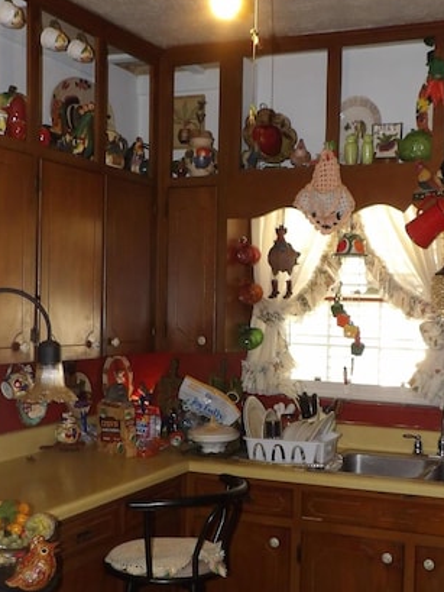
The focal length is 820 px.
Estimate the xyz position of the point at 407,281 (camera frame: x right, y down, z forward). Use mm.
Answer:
(822, -62, 3626)

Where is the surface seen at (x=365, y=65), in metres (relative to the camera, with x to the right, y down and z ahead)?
(0.65, -1.04, 3.75)

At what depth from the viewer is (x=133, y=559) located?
2.61 meters

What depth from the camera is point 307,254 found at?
3.86m

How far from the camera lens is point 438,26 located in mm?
3404

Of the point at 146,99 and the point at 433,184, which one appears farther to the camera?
the point at 146,99

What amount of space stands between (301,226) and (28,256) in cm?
138

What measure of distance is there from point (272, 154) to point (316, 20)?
573 mm

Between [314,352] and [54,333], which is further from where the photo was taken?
[314,352]

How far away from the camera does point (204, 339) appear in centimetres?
385

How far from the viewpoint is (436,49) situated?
11.3ft

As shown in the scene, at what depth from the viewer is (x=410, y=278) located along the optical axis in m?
3.62

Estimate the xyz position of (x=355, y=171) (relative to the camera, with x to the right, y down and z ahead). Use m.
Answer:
(0.58, -0.53, 3.56)

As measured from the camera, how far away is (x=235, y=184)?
380 cm

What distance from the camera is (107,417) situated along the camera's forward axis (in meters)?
3.52

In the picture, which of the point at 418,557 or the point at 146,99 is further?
the point at 146,99

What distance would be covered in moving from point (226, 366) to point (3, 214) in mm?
1428

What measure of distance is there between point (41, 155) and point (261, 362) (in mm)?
1445

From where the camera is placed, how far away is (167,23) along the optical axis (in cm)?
354

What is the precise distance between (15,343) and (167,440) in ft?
3.11

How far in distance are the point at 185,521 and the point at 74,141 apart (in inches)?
65.1
